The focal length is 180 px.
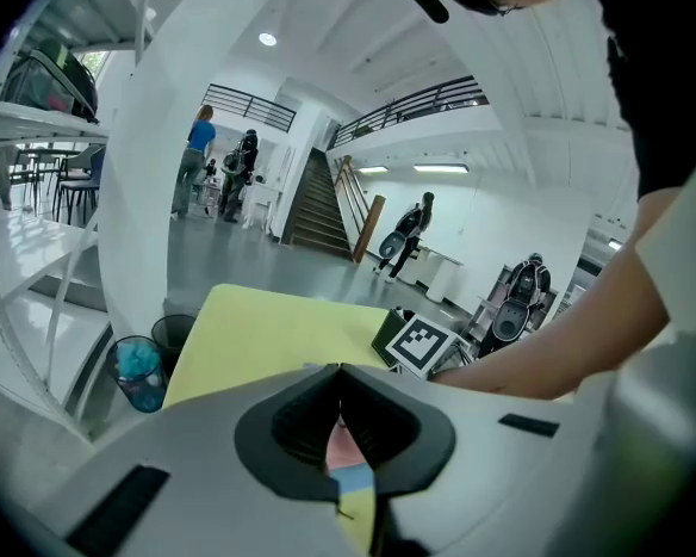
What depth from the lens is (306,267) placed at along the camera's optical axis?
208.3cm

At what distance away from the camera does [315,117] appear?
205.2 centimetres

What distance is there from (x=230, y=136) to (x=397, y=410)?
6.617 metres

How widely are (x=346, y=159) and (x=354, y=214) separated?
1.833 m

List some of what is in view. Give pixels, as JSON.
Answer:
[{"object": "pink cloth", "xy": [343, 449]}]

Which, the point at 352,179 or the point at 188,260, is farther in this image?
the point at 352,179

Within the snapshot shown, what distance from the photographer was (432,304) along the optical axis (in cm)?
269.2

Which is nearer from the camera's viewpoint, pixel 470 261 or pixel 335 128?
pixel 470 261

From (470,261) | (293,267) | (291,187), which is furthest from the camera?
(470,261)

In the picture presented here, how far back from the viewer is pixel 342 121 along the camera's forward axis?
4.865 meters

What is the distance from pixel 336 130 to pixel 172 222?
570.3 centimetres

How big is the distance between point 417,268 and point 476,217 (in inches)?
55.03

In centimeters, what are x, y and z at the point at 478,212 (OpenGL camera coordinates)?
(229.5, 113.4, -270.9)

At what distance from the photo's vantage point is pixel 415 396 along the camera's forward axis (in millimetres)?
66

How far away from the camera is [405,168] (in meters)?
3.972

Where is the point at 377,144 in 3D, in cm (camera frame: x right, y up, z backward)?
(64.0, 279.1, -326.3)

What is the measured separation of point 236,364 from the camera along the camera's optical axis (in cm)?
24.7

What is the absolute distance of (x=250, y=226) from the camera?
2.767 metres
